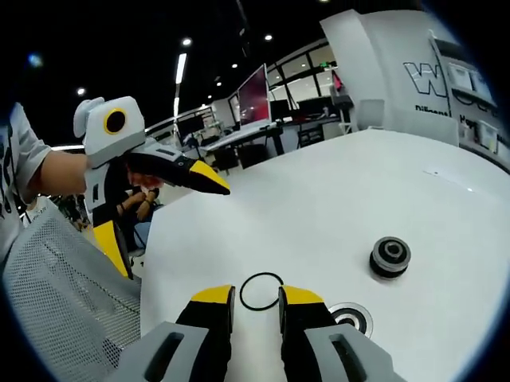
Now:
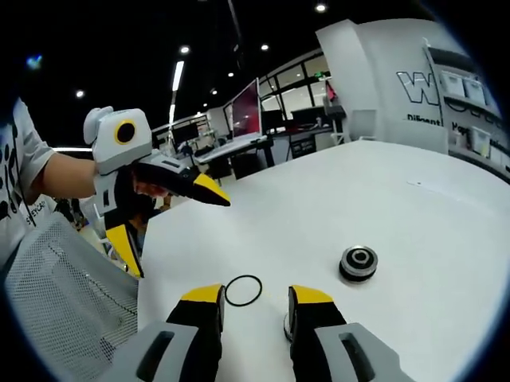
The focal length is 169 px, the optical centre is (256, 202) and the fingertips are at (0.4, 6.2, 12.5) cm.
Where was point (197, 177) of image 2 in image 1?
[193, 165]
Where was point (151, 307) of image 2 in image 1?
[153, 310]
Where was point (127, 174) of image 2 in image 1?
[120, 166]
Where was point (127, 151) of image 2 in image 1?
[119, 141]
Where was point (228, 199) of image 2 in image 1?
[228, 187]
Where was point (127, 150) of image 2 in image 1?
[118, 140]
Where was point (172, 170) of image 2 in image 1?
[167, 158]
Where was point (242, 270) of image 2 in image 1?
[257, 266]
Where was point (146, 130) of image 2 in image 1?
[138, 117]
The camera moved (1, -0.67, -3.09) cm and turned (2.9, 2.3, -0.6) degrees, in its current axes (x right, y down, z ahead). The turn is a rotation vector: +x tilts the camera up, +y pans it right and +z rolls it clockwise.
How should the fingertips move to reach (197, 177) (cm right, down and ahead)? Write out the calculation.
Match in image 1: (193, 165)
Lens distortion: too large to triangulate
Depth by eye ≈ 18.2 cm
Right of the camera ≈ -6.8 cm
Down from the camera ≈ -2.8 cm
From the fingertips = (right, down, depth) - fingertips = (-6.8, -2.8, 18.2) - (0.4, 6.2, 12.5) = (-7.2, -9.0, 5.7) cm
Is that point where the fingertips would close? no
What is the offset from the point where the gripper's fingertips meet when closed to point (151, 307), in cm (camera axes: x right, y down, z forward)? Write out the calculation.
Match in image 1: (153, 310)
Lens distortion: noticeable, but triangulation still works here
Corrected for the turn = (153, 310) rotated by (-2.9, -2.3, 0.6) degrees = (138, 324)
Parallax in y = 324 - 307 = 17 px
Pixels from centre = 324 - 202 = 122 px
Depth = (focal length × move down - pixels from centre × move ahead) / parallax = (169 × (-0.67) - 122 × (-3.09)) / 17 = (-113.23 - (-376.98)) / 17 = 263.75 / 17 = 15.5 cm
Right of the camera ≈ -13.7 cm
Down from the camera ≈ 13.6 cm
From the fingertips = (right, down, depth) - fingertips = (-13.7, 13.6, 15.5) - (0.4, 6.2, 12.5) = (-14.1, 7.4, 3.0) cm
Is that point where the fingertips would close? no
